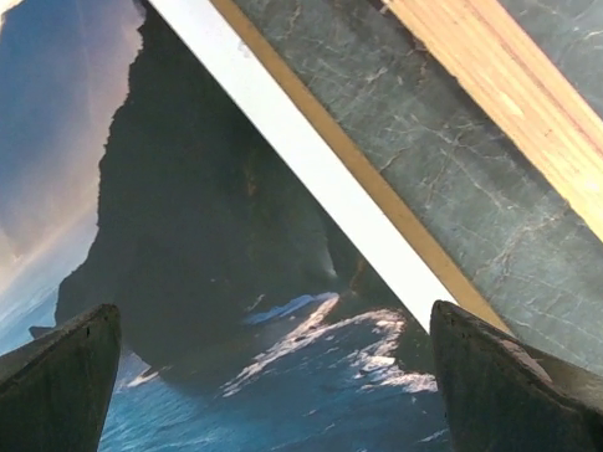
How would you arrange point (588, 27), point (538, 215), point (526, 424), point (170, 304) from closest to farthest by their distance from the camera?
point (526, 424), point (588, 27), point (538, 215), point (170, 304)

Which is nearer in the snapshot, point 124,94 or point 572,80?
point 572,80

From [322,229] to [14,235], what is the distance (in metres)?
0.149

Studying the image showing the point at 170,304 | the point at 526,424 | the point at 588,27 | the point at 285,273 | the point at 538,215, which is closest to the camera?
the point at 526,424

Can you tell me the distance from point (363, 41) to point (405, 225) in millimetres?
65

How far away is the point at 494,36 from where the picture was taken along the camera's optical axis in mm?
162

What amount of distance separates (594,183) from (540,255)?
0.030 meters

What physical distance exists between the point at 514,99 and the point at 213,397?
188 mm

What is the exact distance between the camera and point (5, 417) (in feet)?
0.269

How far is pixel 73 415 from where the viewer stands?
110mm

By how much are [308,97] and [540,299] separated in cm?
10.9

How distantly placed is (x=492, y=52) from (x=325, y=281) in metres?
0.100

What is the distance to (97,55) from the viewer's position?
0.197 meters

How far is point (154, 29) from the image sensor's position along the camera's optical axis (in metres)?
0.186

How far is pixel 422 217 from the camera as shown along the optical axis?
193mm

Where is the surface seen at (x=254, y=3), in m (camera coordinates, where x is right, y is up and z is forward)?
(-0.016, 0.072, 0.175)

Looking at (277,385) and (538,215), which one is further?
(277,385)

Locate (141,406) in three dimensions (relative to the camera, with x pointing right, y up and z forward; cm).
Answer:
(-8.5, -9.6, 27.8)

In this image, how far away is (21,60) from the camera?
0.673 feet

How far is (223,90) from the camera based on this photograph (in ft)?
0.621

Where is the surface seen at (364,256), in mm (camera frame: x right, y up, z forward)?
(24, -12, 203)

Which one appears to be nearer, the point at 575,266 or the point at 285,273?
the point at 575,266

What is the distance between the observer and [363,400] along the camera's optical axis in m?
0.234
